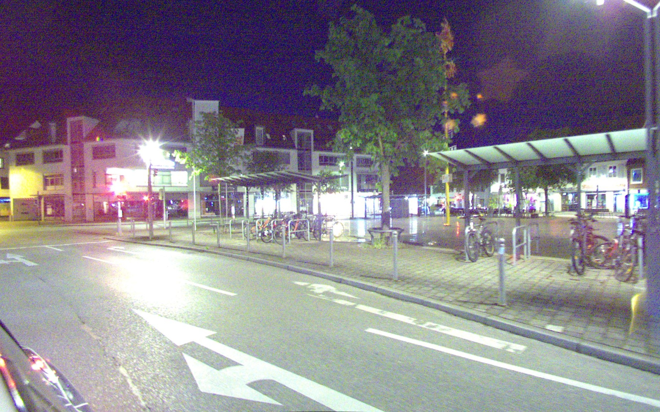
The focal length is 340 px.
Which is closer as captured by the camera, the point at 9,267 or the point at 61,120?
the point at 9,267

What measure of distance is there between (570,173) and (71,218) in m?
60.0

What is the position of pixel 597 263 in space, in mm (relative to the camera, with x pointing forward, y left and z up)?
(6968, -5534, -1164)

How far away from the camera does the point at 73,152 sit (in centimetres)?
4619

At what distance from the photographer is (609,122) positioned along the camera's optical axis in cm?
4413

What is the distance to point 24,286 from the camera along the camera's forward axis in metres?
7.01

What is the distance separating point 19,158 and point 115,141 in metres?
18.6

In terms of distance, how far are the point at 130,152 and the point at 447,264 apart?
4530 cm

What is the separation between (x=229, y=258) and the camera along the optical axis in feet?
34.5

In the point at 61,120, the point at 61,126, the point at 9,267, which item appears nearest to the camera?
the point at 9,267

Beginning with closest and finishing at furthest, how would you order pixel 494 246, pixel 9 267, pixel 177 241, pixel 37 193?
pixel 494 246 < pixel 9 267 < pixel 177 241 < pixel 37 193

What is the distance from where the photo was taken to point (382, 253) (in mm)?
9397

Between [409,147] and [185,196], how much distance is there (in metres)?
41.5

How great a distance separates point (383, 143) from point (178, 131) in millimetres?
42840

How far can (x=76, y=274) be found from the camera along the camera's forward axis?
8.26 metres

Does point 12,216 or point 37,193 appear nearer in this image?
point 37,193

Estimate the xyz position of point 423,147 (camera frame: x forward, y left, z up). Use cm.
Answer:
(940, -270, 152)

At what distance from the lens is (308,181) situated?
1315 cm

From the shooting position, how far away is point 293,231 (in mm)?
12677

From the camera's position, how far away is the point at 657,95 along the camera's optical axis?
396cm

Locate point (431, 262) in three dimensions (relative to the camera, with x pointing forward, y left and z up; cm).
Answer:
(781, -244, -128)

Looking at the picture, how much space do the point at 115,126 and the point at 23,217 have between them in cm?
2163

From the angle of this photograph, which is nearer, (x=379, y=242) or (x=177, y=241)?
(x=379, y=242)
